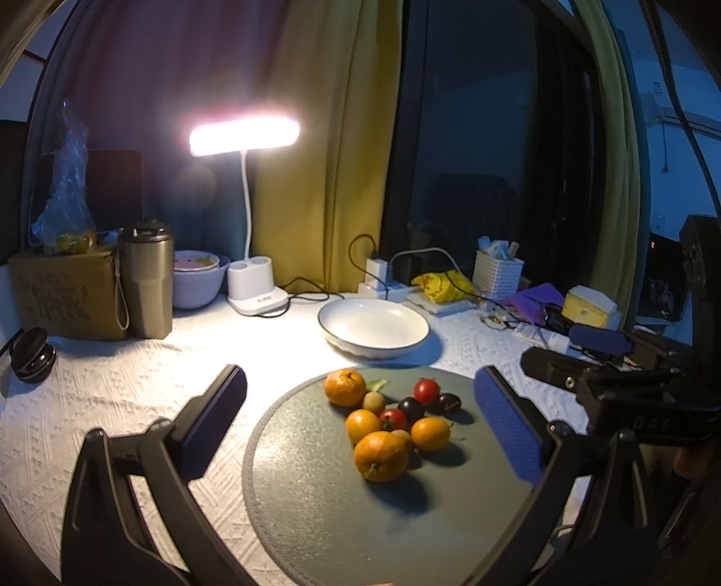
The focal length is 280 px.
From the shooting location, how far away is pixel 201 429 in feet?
0.222

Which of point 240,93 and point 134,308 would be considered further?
point 240,93

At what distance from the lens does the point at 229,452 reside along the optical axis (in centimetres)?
19.5

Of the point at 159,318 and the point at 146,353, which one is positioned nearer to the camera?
the point at 146,353

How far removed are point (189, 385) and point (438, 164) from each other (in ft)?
2.364

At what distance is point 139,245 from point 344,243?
1.301 ft

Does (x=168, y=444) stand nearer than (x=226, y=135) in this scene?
Yes

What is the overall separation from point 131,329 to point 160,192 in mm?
287

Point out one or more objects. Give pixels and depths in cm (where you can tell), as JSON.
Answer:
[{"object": "steel tumbler", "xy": [146, 280], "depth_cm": 28.5}, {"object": "cardboard box", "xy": [62, 293]}, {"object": "lit desk lamp", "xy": [252, 284], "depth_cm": 48.2}, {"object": "empty white bowl", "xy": [373, 326], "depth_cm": 46.4}, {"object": "round grey mat", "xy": [324, 514], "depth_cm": 15.5}]

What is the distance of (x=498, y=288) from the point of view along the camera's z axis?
0.604 m

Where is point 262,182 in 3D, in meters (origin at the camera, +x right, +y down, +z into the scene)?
(-0.180, -0.202, 0.465)

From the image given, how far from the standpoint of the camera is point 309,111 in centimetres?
40.8

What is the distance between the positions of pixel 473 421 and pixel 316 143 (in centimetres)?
49.0

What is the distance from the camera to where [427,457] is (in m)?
0.218

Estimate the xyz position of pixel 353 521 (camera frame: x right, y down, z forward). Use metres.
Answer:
(-0.004, 0.170, 0.152)

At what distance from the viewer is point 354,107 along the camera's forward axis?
442mm

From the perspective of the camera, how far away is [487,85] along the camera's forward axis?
0.635m

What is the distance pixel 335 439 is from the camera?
23.4cm
